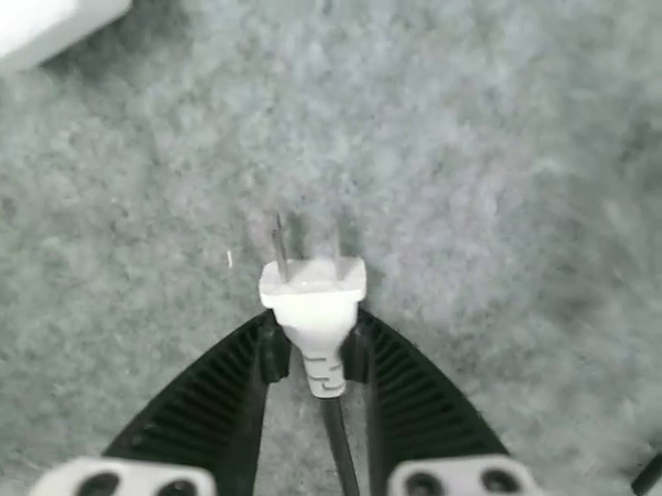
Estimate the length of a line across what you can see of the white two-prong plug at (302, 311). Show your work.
True span: about 2.2 cm
Edges: (263, 303), (355, 322)
Apparent span = sqrt((355 - 263)^2 + (322 - 303)^2) = 94 px
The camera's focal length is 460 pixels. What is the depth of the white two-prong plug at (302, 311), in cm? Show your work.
Distance from the camera = focal length * true span / apparent span = 460 * 2.2 / 94 = 10.8 cm
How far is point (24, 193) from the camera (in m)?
0.106
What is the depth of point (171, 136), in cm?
9.9
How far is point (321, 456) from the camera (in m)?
0.141
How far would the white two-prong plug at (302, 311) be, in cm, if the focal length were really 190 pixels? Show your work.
Distance from the camera = focal length * true span / apparent span = 190 * 2.2 / 94 = 4.4 cm
